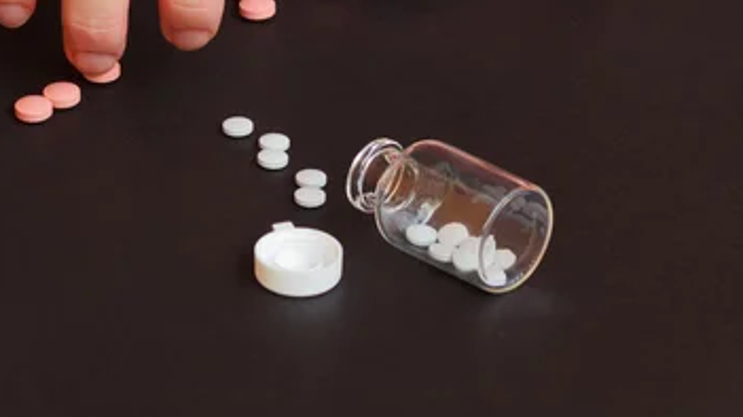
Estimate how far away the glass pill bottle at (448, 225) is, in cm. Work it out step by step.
Edge pixels: (350, 164), (545, 254)
Actual size ≈ 4.7 cm
Size in pixels = √((545 - 350)² + (254 - 164)²) = 215 px
Focal length ≈ 3260 px
Distance from the camera = focal length · actual size / size in pixels = 3260 · 4.7 / 215 = 71.3 cm
